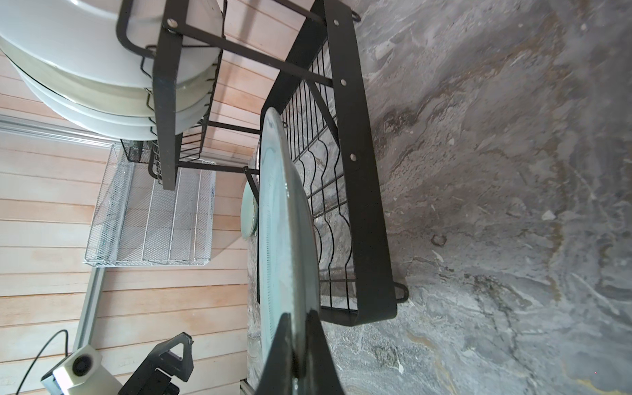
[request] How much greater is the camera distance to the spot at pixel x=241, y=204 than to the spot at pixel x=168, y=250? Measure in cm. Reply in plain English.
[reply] Taking the spot at pixel x=168, y=250 as the reference, the spot at pixel x=241, y=204 is farther away by 27.6cm.
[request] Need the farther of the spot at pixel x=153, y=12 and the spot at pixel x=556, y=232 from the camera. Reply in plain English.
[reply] Of the spot at pixel x=153, y=12 and the spot at pixel x=556, y=232, the one farther from the camera is the spot at pixel x=153, y=12.
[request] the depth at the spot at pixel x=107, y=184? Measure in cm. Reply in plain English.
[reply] The depth of the spot at pixel x=107, y=184 is 60.0cm.
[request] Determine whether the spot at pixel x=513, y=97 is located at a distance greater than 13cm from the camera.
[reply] yes
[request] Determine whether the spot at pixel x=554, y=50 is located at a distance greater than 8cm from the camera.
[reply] yes
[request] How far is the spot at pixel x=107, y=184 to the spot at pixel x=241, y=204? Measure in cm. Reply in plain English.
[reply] Measured in 3D, the distance from the spot at pixel x=107, y=184 to the spot at pixel x=241, y=204 is 42.8cm.
